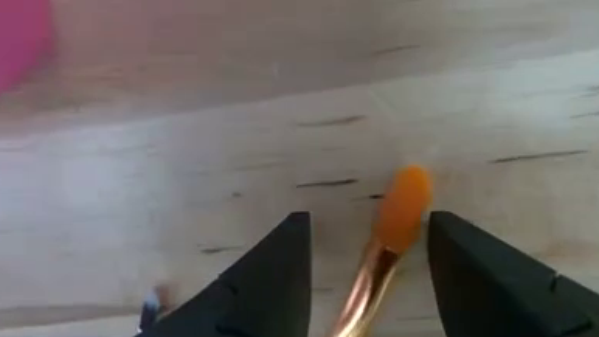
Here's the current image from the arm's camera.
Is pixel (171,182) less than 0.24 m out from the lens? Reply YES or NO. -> YES
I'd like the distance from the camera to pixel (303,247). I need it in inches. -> approx. 3.5 in
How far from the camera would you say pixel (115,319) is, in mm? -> approx. 127 mm
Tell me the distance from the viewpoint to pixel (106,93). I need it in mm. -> approx. 117 mm
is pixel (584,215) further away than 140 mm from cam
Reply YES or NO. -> NO
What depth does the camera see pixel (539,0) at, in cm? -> approx. 9.8 cm
